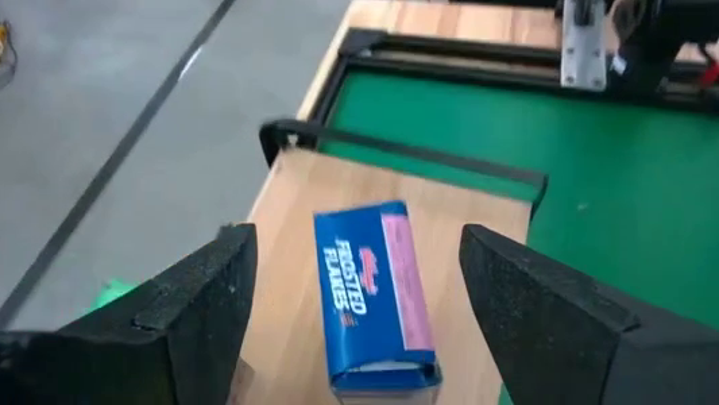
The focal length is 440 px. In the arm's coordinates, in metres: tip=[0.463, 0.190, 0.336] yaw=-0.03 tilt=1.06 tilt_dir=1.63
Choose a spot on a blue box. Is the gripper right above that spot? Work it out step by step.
Blue box: pixel (372, 297)
Spot straight below the gripper: (378, 333)
Offset right in the image ≈ -0.001 m
Offset up in the image ≈ 0.014 m
Image right, in the arm's axes = (cos(yaw), sin(yaw)) = (cos(-0.03), sin(-0.03)) = (1.000, -0.030)
Image up, in the arm's axes = (-sin(yaw), cos(yaw)) = (0.030, 1.000)
Move = offset right × image right + offset up × image up = -0.001 × (1.000, -0.030) + 0.014 × (0.030, 1.000) = (-0.001, 0.014) m
New position = tip + move = (0.463, 0.190) + (-0.001, 0.014) = (0.462, 0.204) m
Distance to move = √((-0.001)² + 0.014²) = 0.014 m
Lined up (within 0.02 m)? 0.014 < 0.02, so yes
